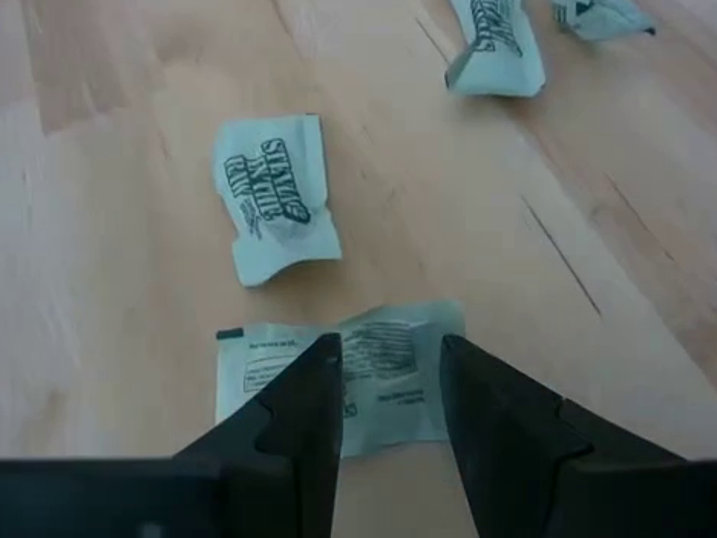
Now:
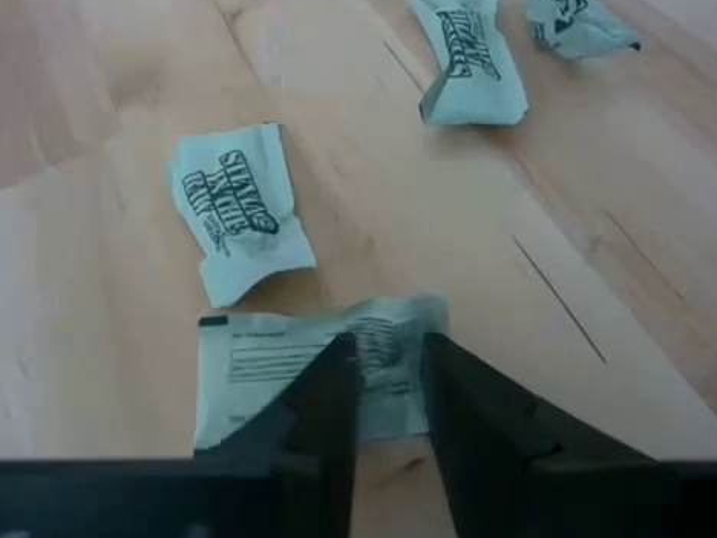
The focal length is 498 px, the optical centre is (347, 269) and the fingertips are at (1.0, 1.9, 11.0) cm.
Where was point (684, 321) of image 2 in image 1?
[671, 277]
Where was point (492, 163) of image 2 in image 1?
[509, 132]
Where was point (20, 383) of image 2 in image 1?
[72, 327]
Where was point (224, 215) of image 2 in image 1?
[260, 200]
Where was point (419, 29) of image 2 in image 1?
[448, 6]
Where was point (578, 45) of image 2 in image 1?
[596, 28]
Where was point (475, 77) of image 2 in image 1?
[499, 52]
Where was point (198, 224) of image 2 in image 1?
[235, 205]
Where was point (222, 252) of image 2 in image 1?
[255, 234]
